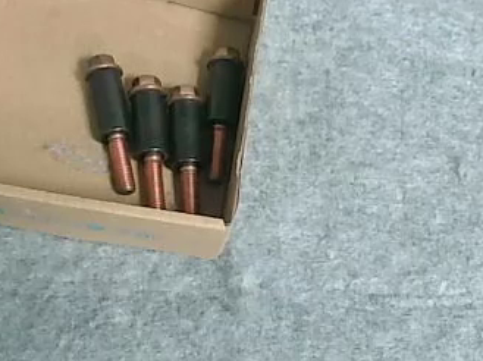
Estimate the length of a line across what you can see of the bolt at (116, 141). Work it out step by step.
Actual span ~ 7.4 cm
Edges: (100, 55), (126, 194)
Apparent span = sqrt((126 - 100)**2 + (194 - 55)**2) = 141 px
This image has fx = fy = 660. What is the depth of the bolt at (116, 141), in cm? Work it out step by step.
Depth = focal length * actual span / apparent span = 660 * 7.4 / 141 = 34.6 cm
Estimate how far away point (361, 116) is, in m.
0.374
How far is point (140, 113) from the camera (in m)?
0.341
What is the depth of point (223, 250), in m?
0.343
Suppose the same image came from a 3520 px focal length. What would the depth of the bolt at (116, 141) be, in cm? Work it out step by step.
Depth = focal length * actual span / apparent span = 3520 * 7.4 / 141 = 184.7 cm
